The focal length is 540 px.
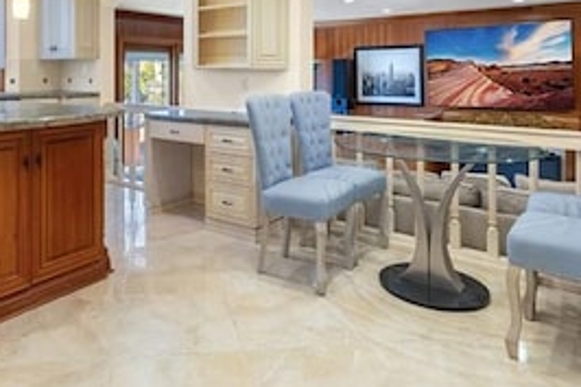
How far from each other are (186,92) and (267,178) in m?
2.11

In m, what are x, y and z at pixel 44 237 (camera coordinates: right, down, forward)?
(-1.28, 0.22, 2.63)

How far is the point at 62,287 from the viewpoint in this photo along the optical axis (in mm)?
2736

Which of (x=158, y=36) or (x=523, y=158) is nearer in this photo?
(x=523, y=158)

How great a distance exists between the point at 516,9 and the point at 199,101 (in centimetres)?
530

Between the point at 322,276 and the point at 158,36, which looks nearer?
the point at 322,276

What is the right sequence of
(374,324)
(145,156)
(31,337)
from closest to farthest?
(31,337) → (374,324) → (145,156)

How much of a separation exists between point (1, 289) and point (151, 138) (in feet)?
7.45

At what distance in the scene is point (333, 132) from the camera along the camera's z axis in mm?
3973

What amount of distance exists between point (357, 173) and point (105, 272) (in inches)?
63.8

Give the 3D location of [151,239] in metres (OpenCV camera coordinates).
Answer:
(-1.03, 0.31, 3.81)

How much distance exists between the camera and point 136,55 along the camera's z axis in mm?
6978

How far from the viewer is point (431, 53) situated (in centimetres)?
865

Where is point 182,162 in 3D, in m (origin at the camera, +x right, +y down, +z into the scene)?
(-1.02, -0.30, 4.80)

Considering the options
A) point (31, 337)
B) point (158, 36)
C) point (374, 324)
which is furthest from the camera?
point (158, 36)

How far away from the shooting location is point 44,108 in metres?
2.91

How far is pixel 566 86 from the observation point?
788cm

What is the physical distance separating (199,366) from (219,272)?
107 cm

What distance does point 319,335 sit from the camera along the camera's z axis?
8.50 feet

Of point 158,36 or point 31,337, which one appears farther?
point 158,36

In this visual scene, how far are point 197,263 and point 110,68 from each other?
2.99m

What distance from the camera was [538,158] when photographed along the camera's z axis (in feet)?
9.19

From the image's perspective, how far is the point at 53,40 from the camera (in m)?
5.11
